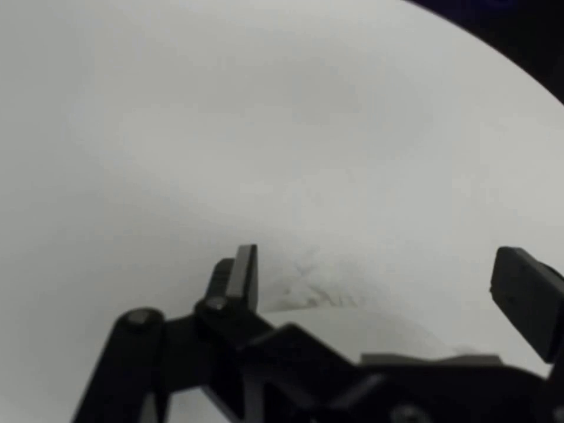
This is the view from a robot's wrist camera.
Camera-to-towel at pixel x=351, y=329 range in inches? A rough figure will do. Write numbers in words.
=> Eleven inches
Okay, point x=141, y=255 versus point x=514, y=101: which one's closer to the camera?
=> Point x=141, y=255
Find which of point x=468, y=188 and point x=296, y=231 lies farther from the camera.
=> Point x=468, y=188
How far into the scene is point x=445, y=389, counting from the camera in inches? A rough figure will do. Write numbers in words.
=> Three inches
I want to know how far point x=106, y=66 is from the towel at pixel x=351, y=329. I need it in inches. A rough figure will do. Write numbers in words.
=> Eight inches
Find the distance between point x=106, y=66 and the camera. I need it in inches. A rough figure will do. Write numbers in words.
=> Nine inches
